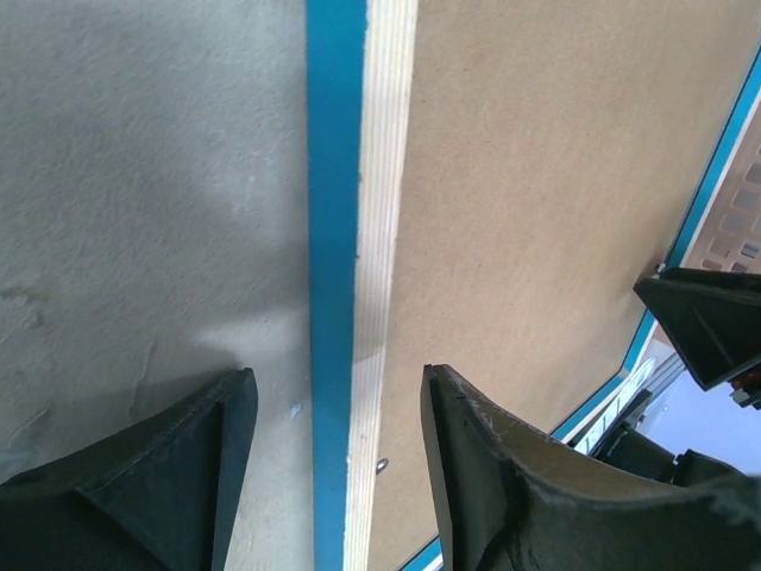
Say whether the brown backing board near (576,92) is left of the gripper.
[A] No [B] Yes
[A] No
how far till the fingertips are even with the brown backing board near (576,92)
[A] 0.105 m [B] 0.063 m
[A] 0.105 m
